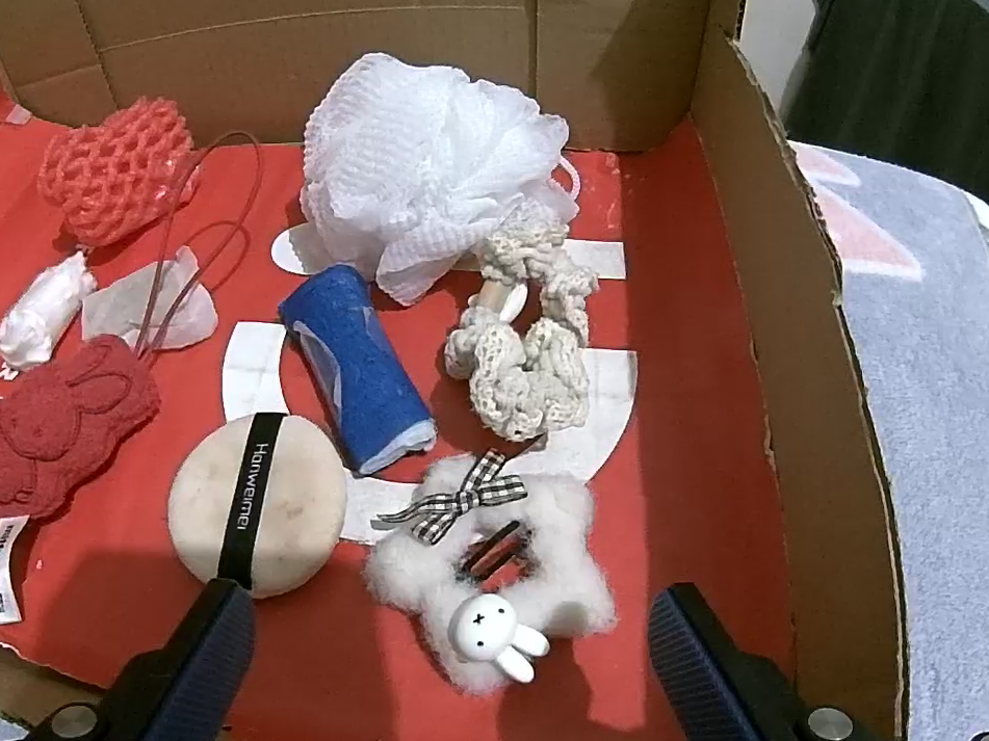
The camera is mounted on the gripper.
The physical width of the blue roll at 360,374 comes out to 2.6 cm.
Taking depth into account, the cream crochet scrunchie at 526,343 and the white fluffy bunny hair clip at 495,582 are 6.4 cm apart.
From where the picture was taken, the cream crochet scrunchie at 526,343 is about 17.1 cm away.
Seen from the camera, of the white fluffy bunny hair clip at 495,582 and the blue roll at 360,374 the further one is the blue roll.
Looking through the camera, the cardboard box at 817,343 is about 12.5 cm away.
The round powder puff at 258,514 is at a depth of 16.3 cm.
